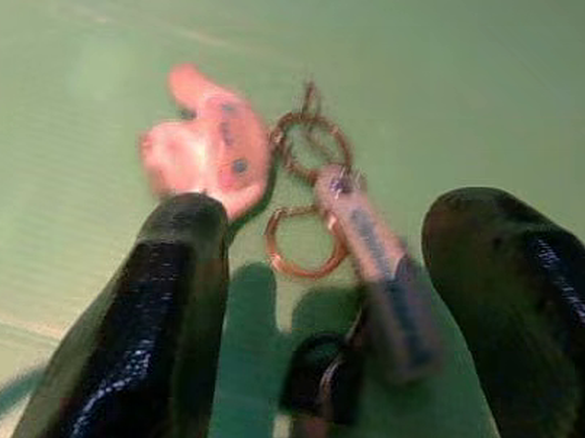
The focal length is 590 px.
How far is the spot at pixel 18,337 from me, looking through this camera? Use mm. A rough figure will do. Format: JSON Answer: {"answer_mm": 146}
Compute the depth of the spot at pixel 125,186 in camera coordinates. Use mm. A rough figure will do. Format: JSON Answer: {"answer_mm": 167}
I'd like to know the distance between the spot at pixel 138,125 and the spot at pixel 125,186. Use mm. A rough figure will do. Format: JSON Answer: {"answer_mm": 21}
